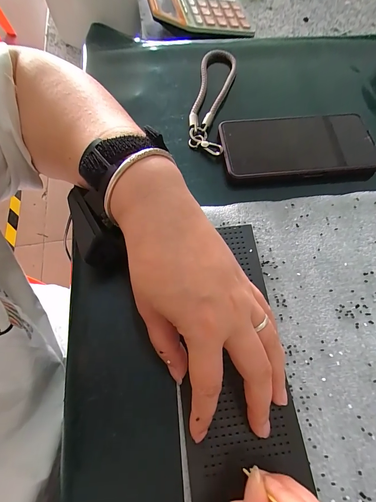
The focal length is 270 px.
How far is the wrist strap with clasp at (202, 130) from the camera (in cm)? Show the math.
Edges: (220, 49), (203, 150)
Actual size ≈ 12.2 cm
Apparent size = √((220 - 203)² + (150 - 49)²) = 102 px
Depth = focal length · actual size / apparent size = 270 · 12.2 / 102 = 32.3 cm
